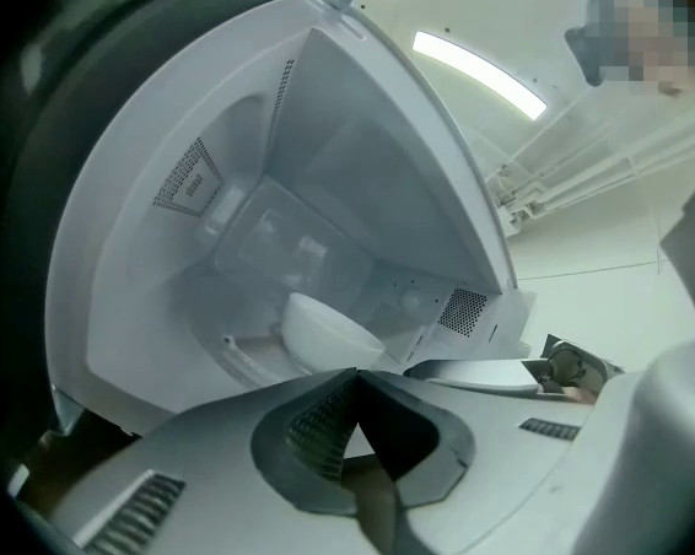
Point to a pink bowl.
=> No pink bowl in view
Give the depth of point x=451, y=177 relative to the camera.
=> 9.5cm
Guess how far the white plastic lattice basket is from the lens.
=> No white plastic lattice basket visible
